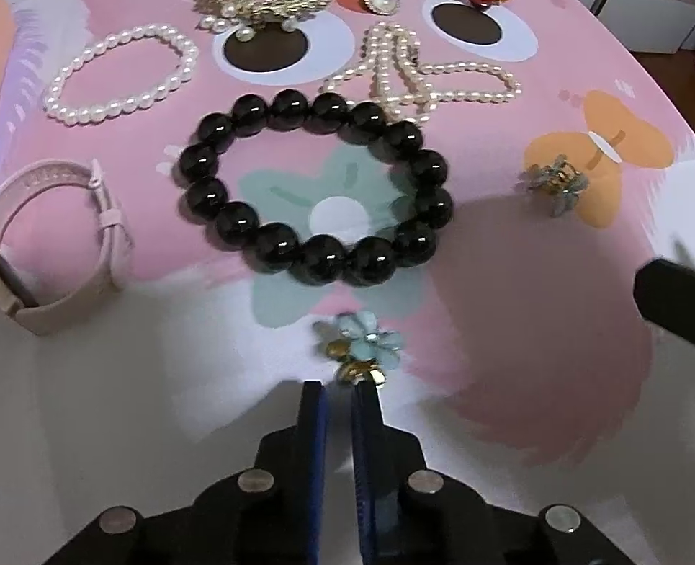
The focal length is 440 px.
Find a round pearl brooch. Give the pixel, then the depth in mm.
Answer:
(380,3), 204 mm

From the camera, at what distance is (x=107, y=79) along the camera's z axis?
0.570 ft

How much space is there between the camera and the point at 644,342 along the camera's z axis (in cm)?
14.6

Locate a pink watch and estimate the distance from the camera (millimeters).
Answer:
(51, 243), 140 millimeters

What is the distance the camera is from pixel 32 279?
134mm

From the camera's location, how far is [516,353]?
14.0 cm

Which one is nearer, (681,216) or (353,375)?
(353,375)

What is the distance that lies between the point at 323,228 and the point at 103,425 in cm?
9.8

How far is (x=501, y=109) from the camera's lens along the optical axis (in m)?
0.184

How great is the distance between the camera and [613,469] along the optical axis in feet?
0.415

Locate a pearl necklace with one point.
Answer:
(415, 73)

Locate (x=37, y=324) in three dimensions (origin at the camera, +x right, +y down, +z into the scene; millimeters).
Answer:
(-99, 13, 117)

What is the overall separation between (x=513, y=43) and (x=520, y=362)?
17.6 centimetres

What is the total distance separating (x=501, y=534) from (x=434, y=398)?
65 millimetres

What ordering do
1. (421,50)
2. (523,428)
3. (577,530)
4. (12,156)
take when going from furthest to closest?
1. (421,50)
2. (12,156)
3. (523,428)
4. (577,530)

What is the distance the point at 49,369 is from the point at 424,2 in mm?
255

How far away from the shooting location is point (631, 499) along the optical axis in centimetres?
12.2

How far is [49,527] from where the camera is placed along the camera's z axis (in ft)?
0.337

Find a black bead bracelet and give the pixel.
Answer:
(316, 188)

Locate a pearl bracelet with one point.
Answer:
[121, 75]

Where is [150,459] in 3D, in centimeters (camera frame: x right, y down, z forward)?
(-5.9, 5.4, 11.7)

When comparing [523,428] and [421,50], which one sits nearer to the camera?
[523,428]

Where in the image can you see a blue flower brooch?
(359,346)
